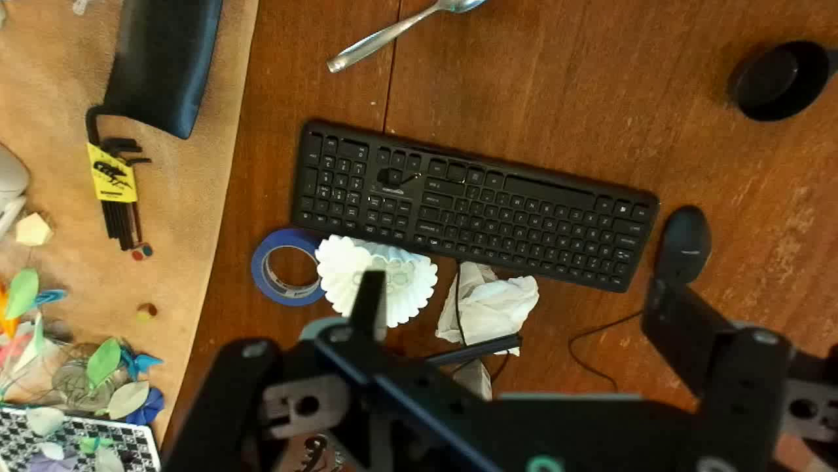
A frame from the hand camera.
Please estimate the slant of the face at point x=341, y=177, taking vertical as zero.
87°

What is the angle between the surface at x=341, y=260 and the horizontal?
20°

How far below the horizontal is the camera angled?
65°

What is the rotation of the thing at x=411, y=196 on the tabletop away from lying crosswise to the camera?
12°

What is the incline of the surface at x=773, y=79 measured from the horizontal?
1°

